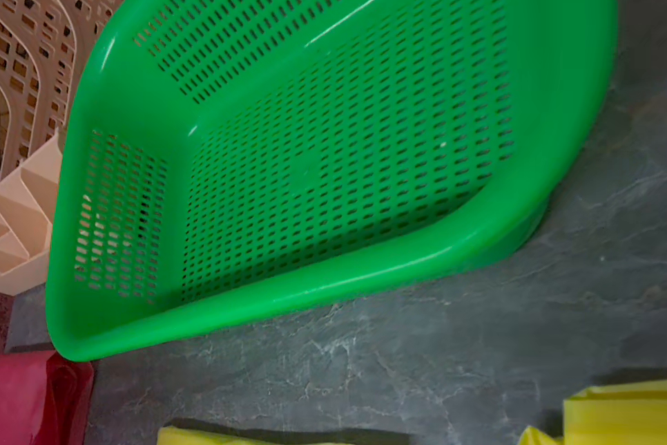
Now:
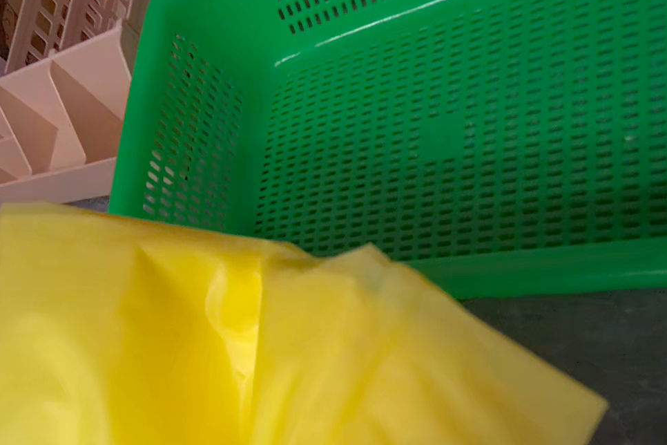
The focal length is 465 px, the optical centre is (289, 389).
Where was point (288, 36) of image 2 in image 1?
[195, 107]
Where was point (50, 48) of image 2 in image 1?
[36, 152]
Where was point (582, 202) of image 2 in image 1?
[405, 211]
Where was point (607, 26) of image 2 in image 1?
[420, 47]
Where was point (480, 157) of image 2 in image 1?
[331, 184]
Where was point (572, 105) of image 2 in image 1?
[396, 123]
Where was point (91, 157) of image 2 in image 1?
hidden
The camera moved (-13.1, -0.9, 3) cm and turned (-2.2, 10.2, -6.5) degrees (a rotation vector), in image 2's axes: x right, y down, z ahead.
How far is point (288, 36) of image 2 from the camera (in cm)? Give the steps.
Match in image 1: (195, 107)
Lens distortion: small, but non-square pixels can throw off triangulation
Estimated depth ≈ 36.9 cm
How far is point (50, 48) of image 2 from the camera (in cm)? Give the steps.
Match in image 1: (36, 152)
Lens distortion: small, but non-square pixels can throw off triangulation
Estimated depth ≈ 47.0 cm
